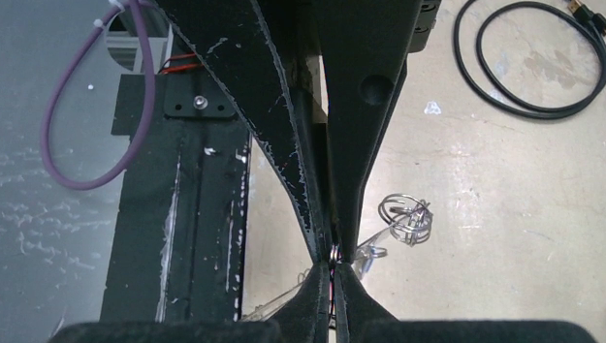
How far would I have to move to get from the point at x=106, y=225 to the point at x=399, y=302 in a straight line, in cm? Approximately 26.2 cm
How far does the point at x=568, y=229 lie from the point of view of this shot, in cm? Approximately 37.1 cm
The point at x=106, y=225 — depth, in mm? Approximately 377 mm
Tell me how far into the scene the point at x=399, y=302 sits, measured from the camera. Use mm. Approximately 353 mm
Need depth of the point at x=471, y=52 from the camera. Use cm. Approximately 43.9 cm
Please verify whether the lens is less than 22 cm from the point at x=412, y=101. No
